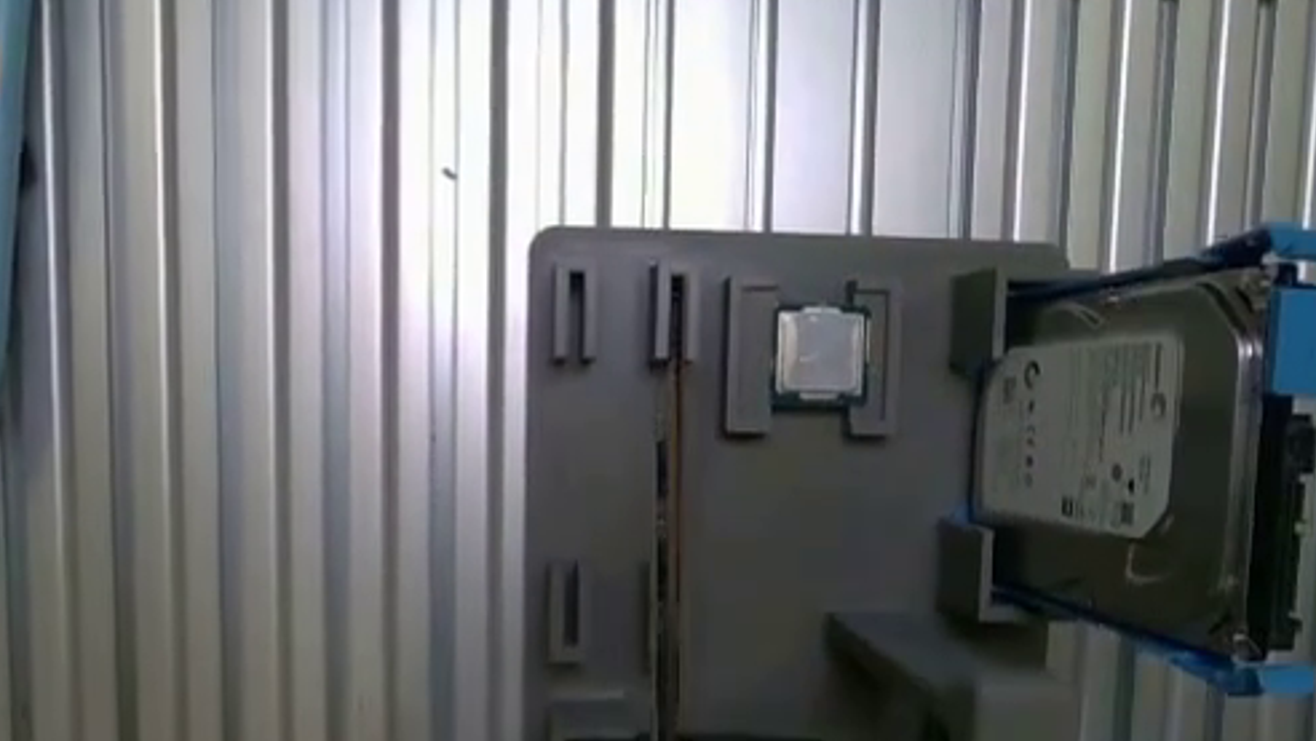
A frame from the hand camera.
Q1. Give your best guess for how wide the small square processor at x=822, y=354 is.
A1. 3.4 centimetres

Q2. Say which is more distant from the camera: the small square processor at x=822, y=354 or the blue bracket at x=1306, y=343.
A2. the small square processor

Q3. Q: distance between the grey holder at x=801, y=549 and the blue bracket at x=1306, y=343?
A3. 18.5 centimetres

